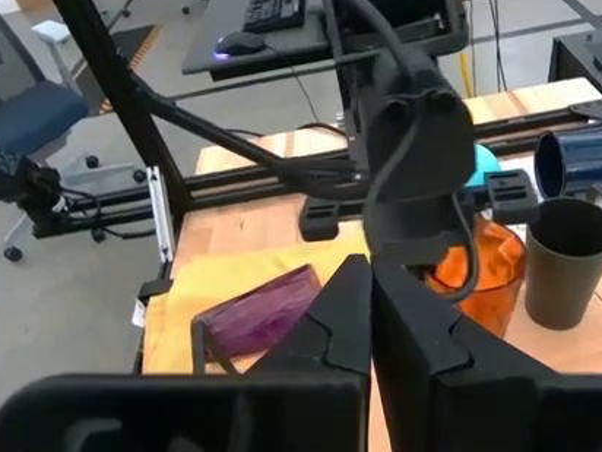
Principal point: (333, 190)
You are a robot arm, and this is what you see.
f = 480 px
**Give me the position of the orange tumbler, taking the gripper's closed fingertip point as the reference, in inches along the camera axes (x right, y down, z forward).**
(5.2, 1.0, 12.2)

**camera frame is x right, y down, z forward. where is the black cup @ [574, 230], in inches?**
(9.7, 1.5, 18.5)

